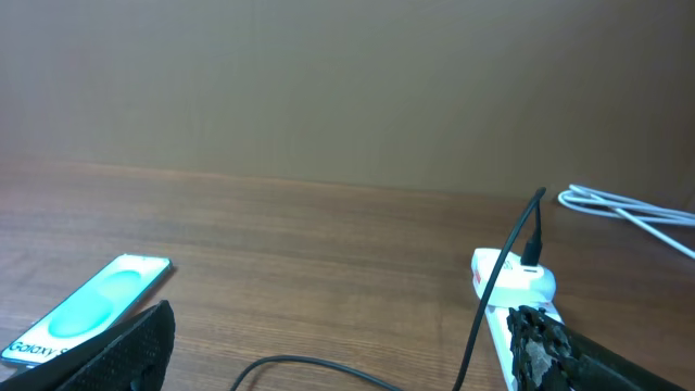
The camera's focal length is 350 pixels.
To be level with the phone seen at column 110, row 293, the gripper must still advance 20 cm.
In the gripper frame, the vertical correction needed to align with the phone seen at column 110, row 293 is 17 cm down.
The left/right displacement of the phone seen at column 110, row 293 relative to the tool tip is 24 cm to the left.
